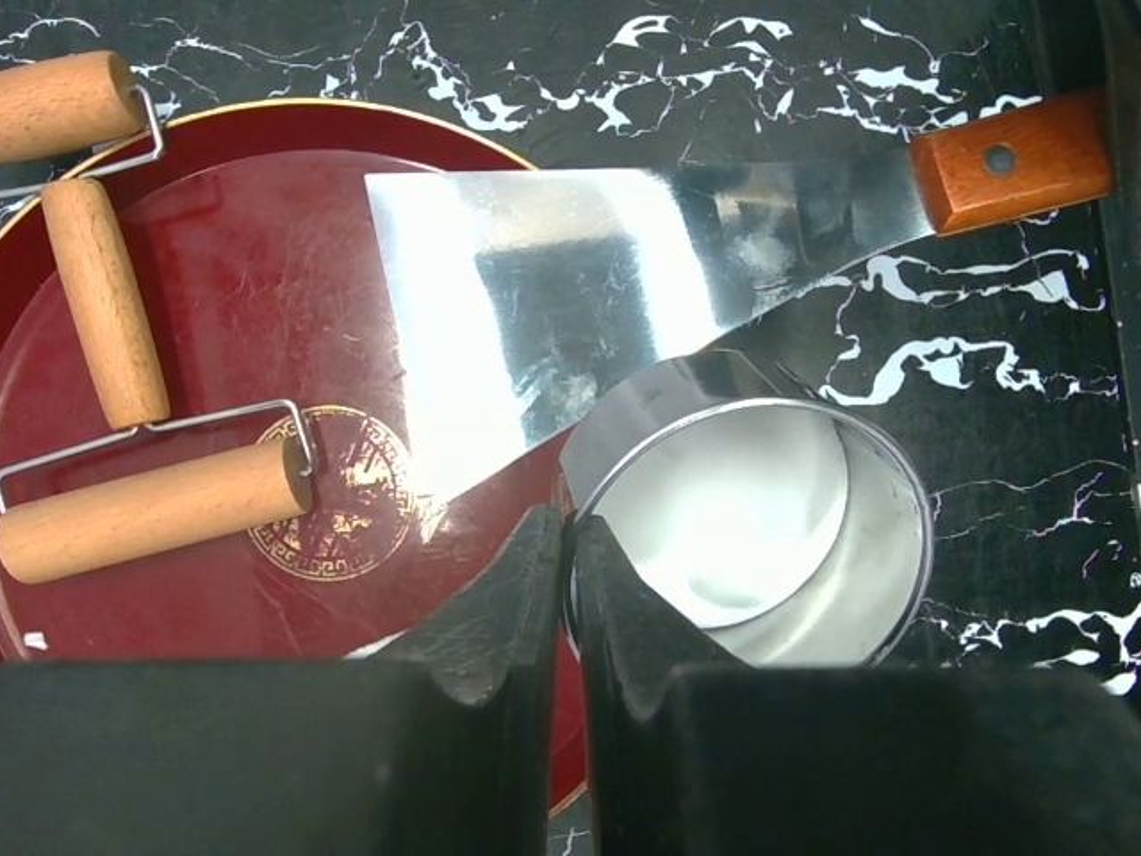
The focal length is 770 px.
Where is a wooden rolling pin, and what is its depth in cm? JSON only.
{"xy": [116, 521], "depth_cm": 27.4}
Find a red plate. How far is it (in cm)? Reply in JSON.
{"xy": [243, 213], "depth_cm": 31.1}
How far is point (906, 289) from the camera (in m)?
0.336
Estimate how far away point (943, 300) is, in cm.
33.7
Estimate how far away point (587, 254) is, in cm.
18.4
